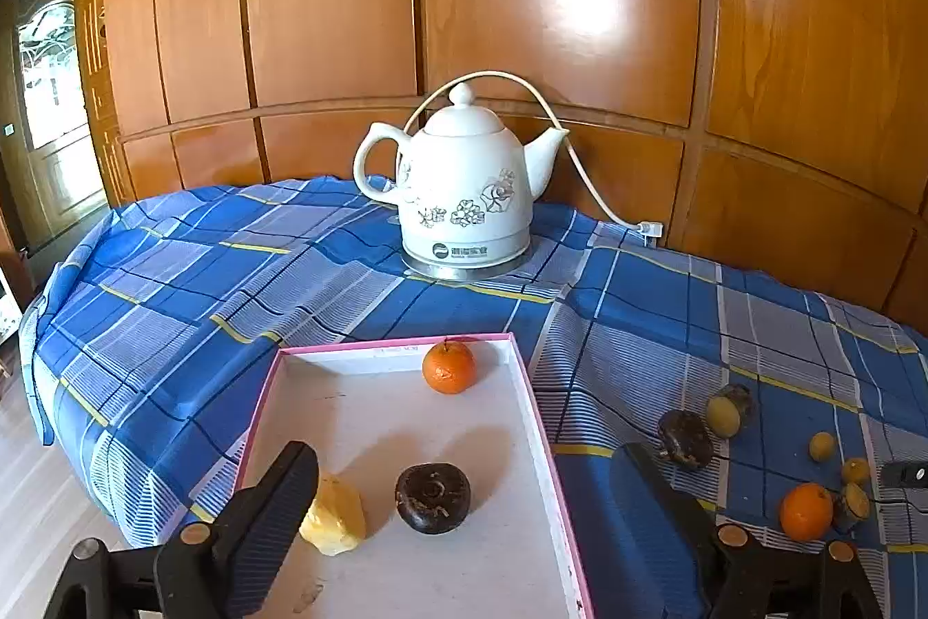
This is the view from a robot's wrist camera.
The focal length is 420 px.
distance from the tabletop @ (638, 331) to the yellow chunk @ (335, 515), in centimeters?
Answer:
About 30.4 cm
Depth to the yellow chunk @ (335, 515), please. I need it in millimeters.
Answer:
About 208 mm
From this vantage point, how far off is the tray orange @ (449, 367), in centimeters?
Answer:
About 30.1 cm
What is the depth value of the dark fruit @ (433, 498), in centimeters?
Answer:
About 22.1 cm
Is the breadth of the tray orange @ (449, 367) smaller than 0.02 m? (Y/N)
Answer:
N
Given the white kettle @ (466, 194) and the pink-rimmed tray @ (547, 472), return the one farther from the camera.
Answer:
The white kettle
